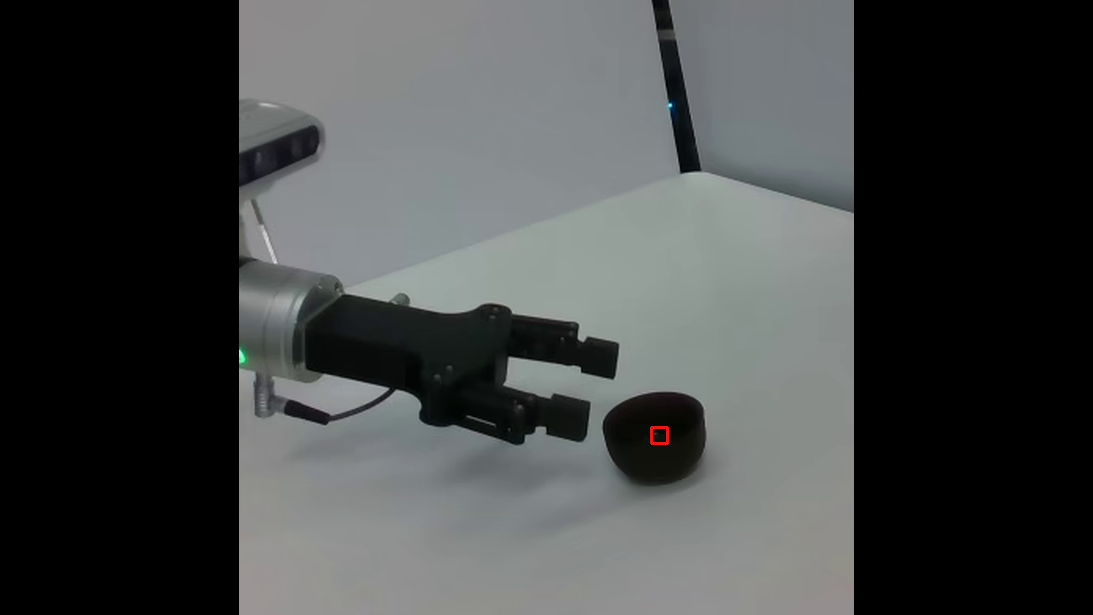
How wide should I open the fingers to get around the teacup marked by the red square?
2.0 in
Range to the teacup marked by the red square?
19.5 in
